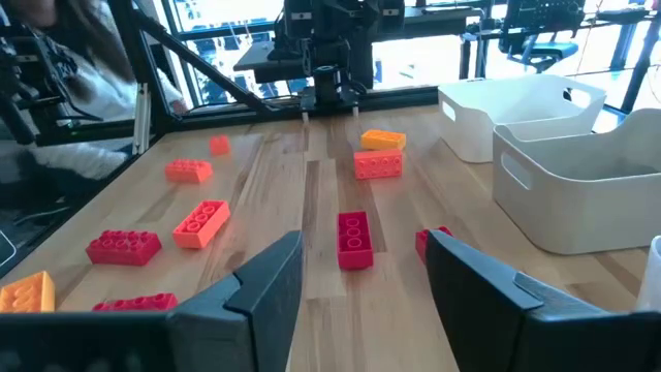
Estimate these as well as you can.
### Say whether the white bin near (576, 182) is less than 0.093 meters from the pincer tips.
no

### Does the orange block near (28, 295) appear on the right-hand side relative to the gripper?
no

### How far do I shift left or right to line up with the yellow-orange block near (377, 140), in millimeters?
Probably 50 millimeters right.

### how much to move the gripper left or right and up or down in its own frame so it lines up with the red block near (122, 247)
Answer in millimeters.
It's 232 millimeters left and 123 millimeters down.

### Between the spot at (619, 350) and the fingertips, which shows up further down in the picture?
In the picture, the spot at (619, 350) appears further down.

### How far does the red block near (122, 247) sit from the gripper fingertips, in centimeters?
roughly 33.1 centimeters

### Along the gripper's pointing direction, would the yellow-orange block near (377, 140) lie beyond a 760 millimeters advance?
no

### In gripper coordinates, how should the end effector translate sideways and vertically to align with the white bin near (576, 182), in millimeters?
Go 175 millimeters right and 31 millimeters down.

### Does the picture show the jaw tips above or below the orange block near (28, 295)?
The jaw tips appear above the orange block near (28, 295) in the picture.

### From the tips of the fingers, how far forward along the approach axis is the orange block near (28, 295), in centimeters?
Close to 13.9 centimeters.

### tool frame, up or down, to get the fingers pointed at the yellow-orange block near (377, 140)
Move down.

